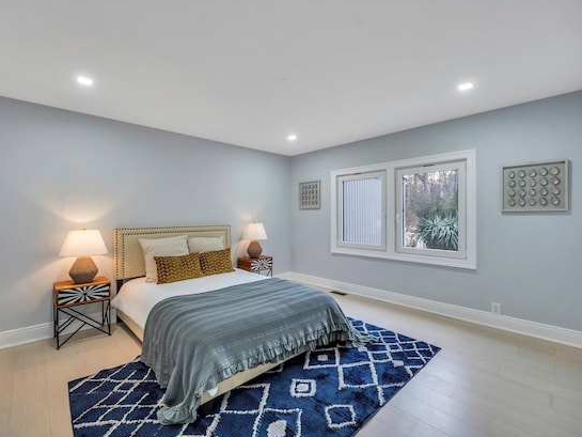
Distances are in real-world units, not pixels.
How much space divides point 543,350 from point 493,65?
103 inches

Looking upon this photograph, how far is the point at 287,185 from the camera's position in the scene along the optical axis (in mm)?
5646

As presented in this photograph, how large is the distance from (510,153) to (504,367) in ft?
7.11

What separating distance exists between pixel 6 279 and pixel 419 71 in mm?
4321

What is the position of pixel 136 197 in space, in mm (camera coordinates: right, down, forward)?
(-2016, -280, 3612)

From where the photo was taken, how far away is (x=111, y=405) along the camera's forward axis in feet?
6.29

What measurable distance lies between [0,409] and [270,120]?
3.47 m

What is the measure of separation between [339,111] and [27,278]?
380cm

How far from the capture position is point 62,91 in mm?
2585

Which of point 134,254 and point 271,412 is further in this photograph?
point 134,254

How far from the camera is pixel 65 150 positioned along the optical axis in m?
3.05

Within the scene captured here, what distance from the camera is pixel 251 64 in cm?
224

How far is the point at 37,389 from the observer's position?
2.07 meters

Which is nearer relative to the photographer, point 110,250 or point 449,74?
point 449,74

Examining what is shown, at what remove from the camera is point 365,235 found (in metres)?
4.65

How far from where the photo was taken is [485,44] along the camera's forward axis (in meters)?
2.08

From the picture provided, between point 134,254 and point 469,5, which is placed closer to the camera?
point 469,5

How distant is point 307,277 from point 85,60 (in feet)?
14.5

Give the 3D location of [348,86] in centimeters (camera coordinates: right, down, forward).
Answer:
(52, -122, 267)

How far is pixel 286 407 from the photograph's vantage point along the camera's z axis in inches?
77.1

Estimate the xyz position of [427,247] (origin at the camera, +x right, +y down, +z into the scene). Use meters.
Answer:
(1.82, 0.38, 3.98)

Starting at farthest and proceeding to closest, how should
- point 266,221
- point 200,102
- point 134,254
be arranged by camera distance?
point 266,221, point 134,254, point 200,102

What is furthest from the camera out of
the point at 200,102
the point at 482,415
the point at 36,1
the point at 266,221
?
the point at 266,221
